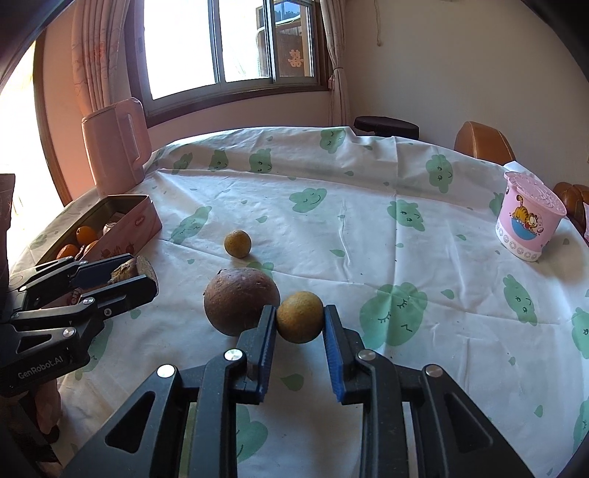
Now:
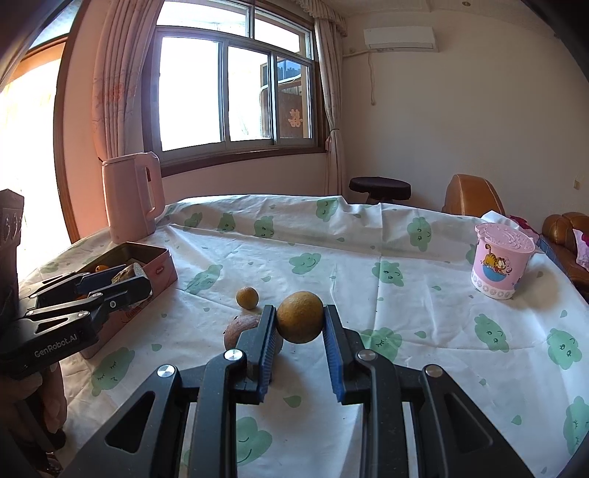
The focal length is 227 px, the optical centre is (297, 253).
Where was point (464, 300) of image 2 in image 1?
[491, 255]
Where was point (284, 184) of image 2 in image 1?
[285, 123]
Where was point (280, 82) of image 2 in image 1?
[278, 23]
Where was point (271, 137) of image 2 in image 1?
[269, 76]
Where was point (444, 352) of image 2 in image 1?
[473, 318]
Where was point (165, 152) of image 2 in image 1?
[156, 100]
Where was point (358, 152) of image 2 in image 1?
[363, 92]
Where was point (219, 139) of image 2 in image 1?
[214, 81]
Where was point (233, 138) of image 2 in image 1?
[228, 79]
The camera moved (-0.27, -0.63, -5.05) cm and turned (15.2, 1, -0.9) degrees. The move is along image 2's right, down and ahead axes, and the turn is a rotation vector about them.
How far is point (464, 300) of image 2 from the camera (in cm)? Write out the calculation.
In image 1: (491, 255)
Lens distortion: too large to triangulate
Depth by eye: about 23.3 cm
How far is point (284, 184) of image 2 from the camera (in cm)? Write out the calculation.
In image 1: (285, 123)
Lens distortion: too large to triangulate
Depth by eye: about 192.0 cm
